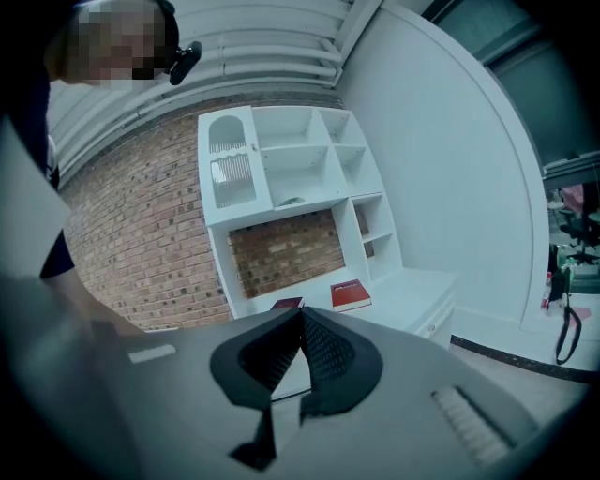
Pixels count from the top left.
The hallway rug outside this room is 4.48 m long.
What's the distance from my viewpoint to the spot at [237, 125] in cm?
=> 58.9 cm.
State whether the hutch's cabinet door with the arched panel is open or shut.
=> It looks shut.
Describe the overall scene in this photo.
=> A wide-angle view from a gripper shows a white hutch-style desk with shelves standing against a brick wall, with red book-like objects on its surface. A person with a blurred face leans in from the left, and the gripper's dark jaws fill the lower middle. On the right are a pale wall and a glazed opening with some clutter beyond it.
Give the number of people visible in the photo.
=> One person.
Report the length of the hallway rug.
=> 4.48 m
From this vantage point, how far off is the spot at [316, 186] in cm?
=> 93.1 cm.
